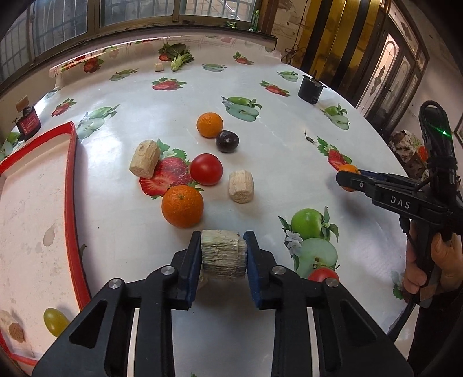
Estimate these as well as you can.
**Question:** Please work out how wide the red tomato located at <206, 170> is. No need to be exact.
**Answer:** 33 millimetres

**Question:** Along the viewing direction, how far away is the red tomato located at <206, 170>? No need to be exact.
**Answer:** 169 millimetres

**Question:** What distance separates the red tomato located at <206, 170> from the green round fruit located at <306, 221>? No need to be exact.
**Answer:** 119 millimetres

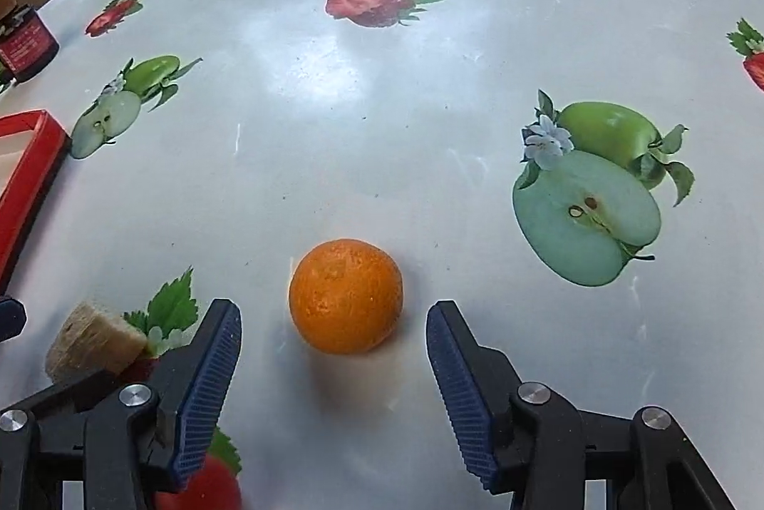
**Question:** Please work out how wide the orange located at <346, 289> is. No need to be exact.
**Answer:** 33 millimetres

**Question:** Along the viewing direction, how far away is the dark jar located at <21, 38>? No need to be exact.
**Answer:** 312 millimetres

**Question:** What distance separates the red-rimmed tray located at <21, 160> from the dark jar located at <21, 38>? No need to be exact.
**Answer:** 204 millimetres

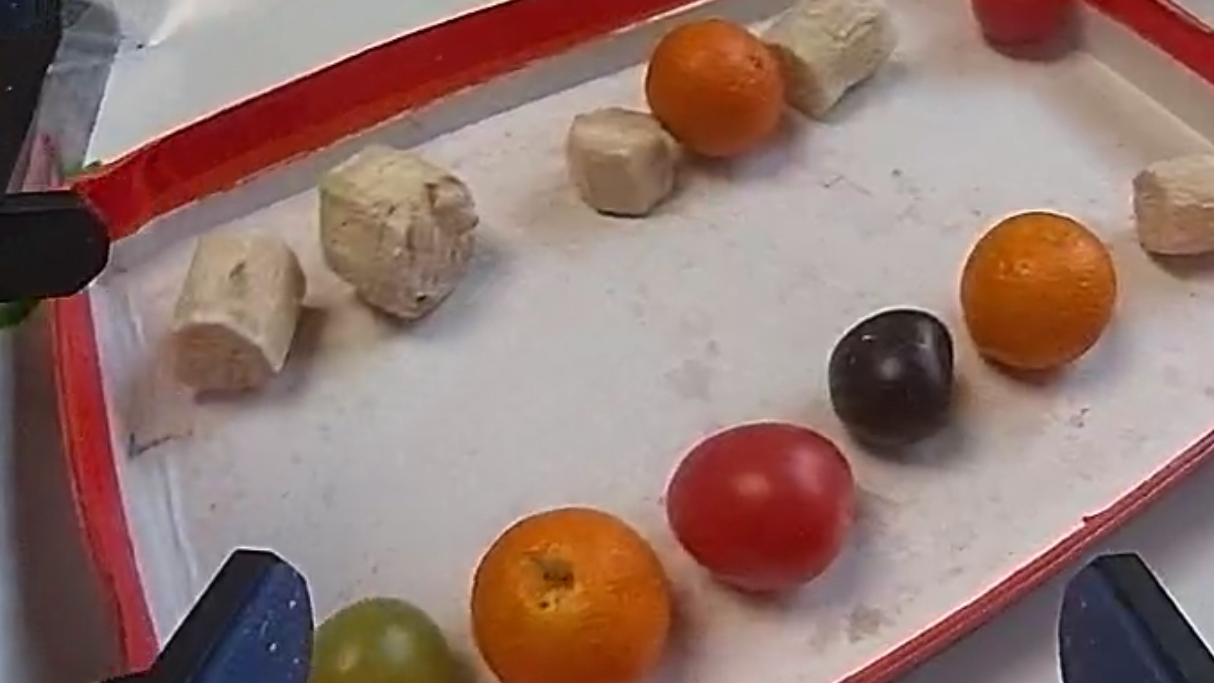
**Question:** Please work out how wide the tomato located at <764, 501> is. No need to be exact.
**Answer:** 32 millimetres

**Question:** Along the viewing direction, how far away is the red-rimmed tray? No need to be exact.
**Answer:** 248 millimetres

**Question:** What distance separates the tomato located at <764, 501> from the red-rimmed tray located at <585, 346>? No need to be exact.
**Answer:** 72 millimetres

